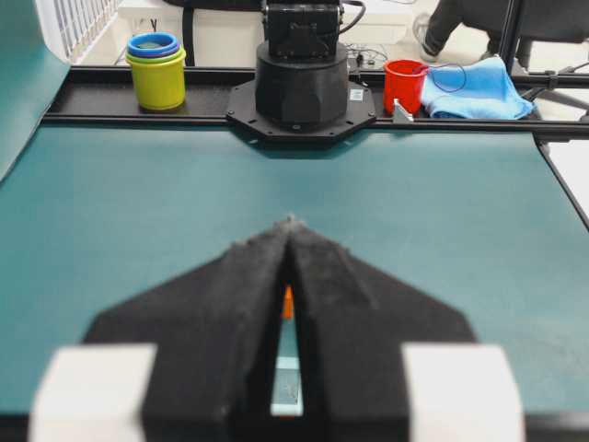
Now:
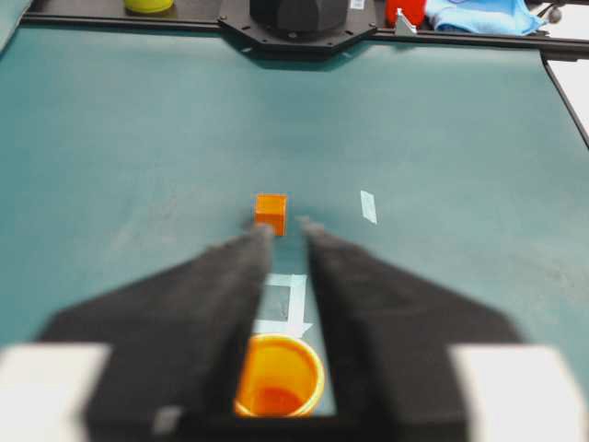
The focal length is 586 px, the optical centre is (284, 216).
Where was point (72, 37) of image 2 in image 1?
[89, 134]
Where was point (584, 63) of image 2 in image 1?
[577, 143]
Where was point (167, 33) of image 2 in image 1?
[178, 128]
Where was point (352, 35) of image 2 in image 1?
[352, 125]
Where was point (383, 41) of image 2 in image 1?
[382, 130]
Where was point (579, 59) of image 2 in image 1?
[571, 139]
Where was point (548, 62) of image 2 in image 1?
[542, 144]
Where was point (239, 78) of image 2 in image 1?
[246, 168]
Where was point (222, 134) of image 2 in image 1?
[230, 222]
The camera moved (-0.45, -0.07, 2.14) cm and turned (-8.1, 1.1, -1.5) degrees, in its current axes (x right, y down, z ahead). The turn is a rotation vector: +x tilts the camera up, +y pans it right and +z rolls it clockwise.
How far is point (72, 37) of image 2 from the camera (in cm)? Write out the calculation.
In image 1: (89, 134)
Lens distortion: small
Corrected for the turn = (89, 134) rotated by (8.1, -1.1, 1.5) degrees = (73, 41)
Disparity in y = 41 - 37 = 4 px, too small to triangulate
Depth ≈ 77.4 cm
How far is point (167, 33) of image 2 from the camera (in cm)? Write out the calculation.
In image 1: (178, 128)
Lens distortion: small
Corrected for the turn = (178, 128) rotated by (8.1, -1.1, 1.5) degrees = (166, 37)
Disparity in y = 37 - 33 = 4 px, too small to triangulate
Depth ≈ 79.3 cm
